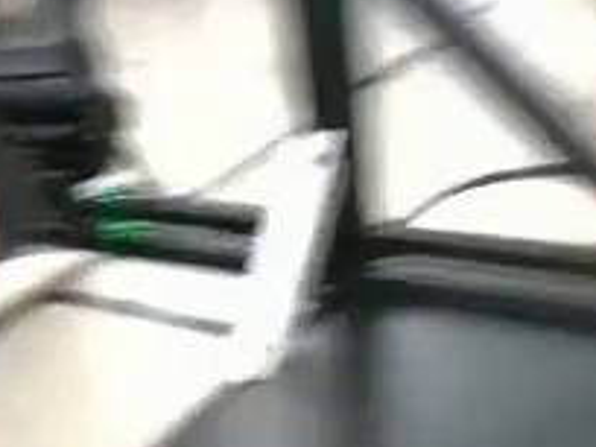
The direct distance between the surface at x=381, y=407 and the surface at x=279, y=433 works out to 5.4 cm.
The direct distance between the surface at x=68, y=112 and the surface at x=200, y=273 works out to 15.5 cm.
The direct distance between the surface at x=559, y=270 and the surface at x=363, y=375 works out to 13.8 cm.
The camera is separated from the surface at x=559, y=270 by 56.2 cm.
